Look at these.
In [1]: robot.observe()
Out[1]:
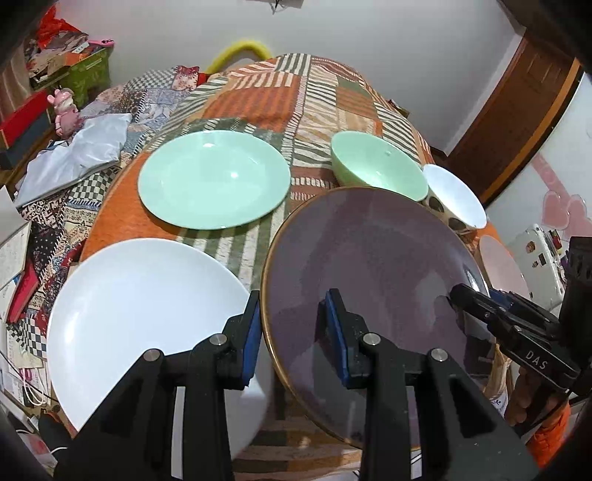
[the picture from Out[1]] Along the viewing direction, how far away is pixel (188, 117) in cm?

Roughly 35.8 centimeters

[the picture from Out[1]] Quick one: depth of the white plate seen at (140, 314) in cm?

Roughly 14.5 centimeters

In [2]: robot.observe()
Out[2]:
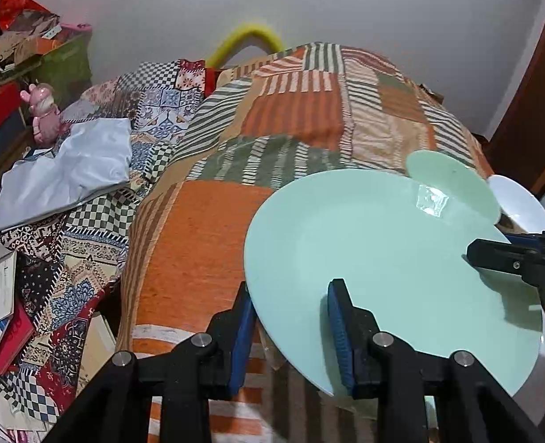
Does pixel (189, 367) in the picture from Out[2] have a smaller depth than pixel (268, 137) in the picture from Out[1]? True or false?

True

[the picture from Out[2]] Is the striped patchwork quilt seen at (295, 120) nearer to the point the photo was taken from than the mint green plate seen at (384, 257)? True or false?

False

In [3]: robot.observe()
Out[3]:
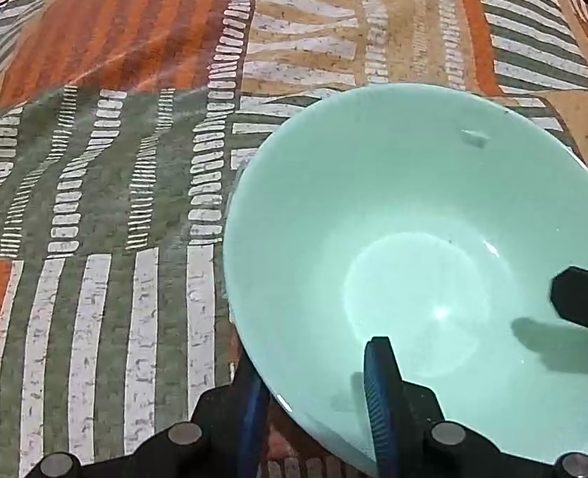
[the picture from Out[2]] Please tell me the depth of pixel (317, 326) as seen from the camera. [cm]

Roughly 10.9 centimeters

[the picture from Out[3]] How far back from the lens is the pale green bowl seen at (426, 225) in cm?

Roughly 17.7 centimeters

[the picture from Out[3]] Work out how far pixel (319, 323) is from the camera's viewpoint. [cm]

Roughly 14.3 centimeters

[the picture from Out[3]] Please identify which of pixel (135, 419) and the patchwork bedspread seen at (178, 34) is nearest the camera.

Pixel (135, 419)

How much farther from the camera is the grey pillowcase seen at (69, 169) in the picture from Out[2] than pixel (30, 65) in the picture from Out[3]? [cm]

23.1 centimeters

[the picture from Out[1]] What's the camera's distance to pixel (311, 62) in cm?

Roughly 55.7 centimeters

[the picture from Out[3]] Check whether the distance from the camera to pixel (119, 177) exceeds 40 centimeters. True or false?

False

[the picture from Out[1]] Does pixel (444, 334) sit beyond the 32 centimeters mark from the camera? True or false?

False

